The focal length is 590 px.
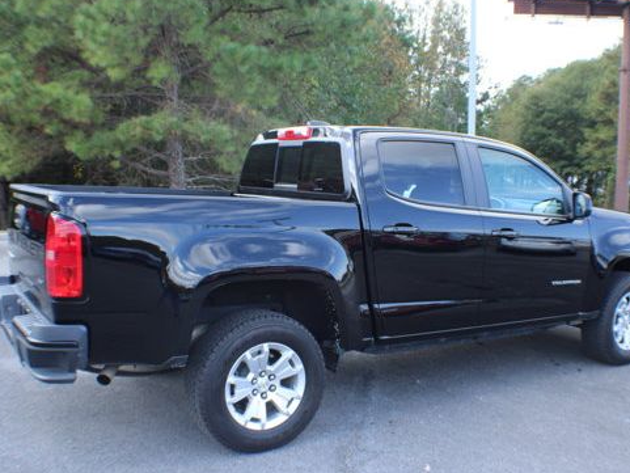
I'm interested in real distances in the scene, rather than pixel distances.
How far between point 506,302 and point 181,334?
2.41 metres

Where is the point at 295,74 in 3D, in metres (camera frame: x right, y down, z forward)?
(-0.46, -3.81, 13.68)

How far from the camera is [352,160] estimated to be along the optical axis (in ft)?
12.5

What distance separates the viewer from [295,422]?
3.47m

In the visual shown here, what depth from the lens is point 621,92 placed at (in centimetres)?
1687

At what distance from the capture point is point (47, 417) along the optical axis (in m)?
3.85

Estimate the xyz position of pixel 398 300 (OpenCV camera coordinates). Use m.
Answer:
(0.55, 0.42, 3.84)

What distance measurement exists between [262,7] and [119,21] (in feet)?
10.6

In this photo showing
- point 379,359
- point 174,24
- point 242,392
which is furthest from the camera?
point 174,24

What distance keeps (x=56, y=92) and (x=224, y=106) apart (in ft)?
12.8

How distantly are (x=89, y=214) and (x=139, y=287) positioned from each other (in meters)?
0.45

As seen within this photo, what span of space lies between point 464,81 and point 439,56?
4.84 ft

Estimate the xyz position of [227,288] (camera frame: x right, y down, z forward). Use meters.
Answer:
(-0.52, 0.31, 3.48)

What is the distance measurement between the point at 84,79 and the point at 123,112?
1.60 m

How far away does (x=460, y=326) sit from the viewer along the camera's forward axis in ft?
13.6

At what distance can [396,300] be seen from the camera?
3833 millimetres

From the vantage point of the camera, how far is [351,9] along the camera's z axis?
545 inches

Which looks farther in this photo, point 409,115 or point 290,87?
point 409,115

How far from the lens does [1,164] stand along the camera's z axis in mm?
14031

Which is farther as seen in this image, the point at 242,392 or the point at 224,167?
the point at 224,167

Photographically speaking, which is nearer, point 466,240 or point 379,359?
point 466,240

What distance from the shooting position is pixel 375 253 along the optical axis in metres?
3.73

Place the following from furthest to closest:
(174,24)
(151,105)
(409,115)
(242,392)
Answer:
(409,115) → (151,105) → (174,24) → (242,392)
